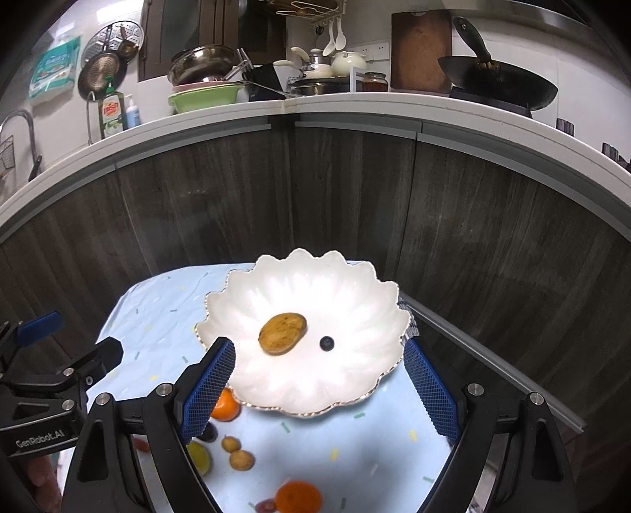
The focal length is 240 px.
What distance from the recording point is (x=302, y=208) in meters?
0.67

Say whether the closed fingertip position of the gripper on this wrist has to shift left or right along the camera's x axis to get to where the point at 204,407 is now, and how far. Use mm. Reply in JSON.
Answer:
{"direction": "left", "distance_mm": 45}

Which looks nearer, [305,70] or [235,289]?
[235,289]

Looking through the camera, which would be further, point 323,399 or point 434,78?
point 434,78

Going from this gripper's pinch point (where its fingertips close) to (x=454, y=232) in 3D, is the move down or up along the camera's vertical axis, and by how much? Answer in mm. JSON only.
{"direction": "up", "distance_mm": 99}

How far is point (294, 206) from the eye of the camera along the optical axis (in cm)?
69.7

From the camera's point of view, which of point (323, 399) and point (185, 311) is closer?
point (323, 399)

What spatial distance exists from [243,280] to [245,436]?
0.24m

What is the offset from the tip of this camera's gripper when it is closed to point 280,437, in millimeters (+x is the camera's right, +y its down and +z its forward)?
(-46, 158, 106)

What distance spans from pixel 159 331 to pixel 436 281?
1.675ft

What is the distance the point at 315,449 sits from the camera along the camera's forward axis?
22.3cm

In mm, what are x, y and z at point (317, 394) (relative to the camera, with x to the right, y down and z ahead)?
(-2, 151, 271)

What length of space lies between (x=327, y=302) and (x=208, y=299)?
0.632 ft

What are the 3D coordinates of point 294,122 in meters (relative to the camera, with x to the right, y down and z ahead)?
(-0.064, -0.381, 0.538)

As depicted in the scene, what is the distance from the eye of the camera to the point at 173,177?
45.1cm

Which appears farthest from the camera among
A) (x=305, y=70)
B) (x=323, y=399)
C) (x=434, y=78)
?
(x=305, y=70)

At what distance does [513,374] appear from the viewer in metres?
0.32

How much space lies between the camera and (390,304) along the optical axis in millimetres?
337

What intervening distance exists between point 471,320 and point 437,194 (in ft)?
0.77

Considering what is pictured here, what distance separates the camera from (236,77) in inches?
30.20

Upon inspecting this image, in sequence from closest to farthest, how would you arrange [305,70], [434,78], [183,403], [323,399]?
[183,403] → [323,399] → [434,78] → [305,70]

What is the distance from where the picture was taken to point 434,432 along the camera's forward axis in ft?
0.72

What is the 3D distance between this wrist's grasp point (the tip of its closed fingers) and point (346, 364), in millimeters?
205

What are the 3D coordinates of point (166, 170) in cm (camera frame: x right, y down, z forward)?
(-34.0, -22.6, 43.1)

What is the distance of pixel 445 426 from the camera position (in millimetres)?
65

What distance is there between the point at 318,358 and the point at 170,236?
46.0cm

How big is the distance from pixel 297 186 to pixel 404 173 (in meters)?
0.35
